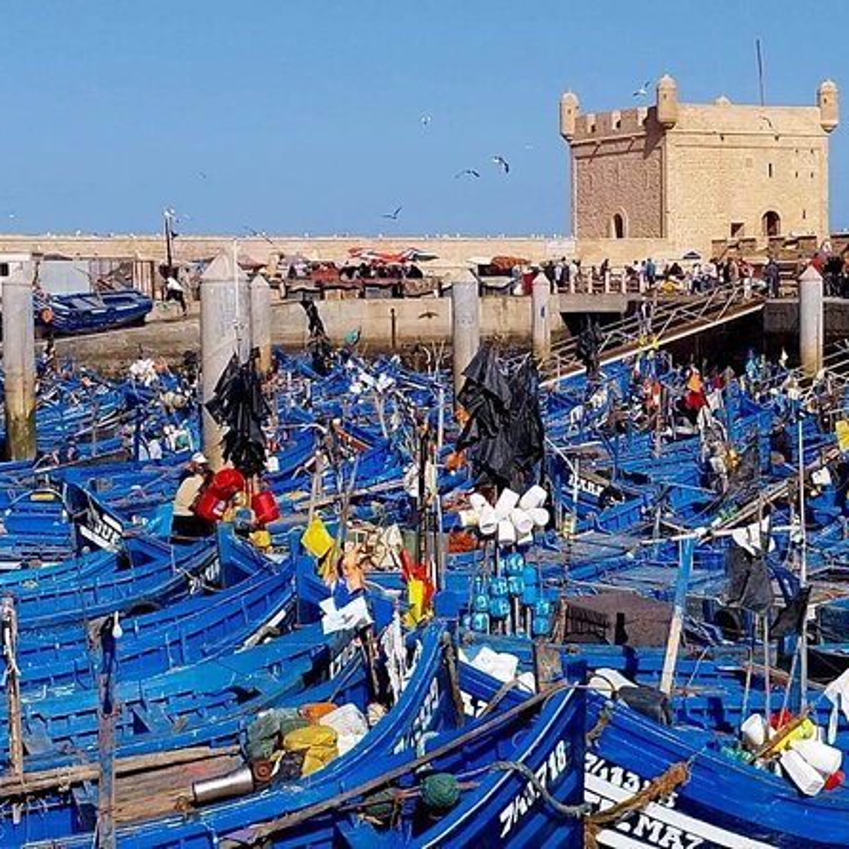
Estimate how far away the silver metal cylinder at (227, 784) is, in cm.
1031.2
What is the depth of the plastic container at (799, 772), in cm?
1052.3
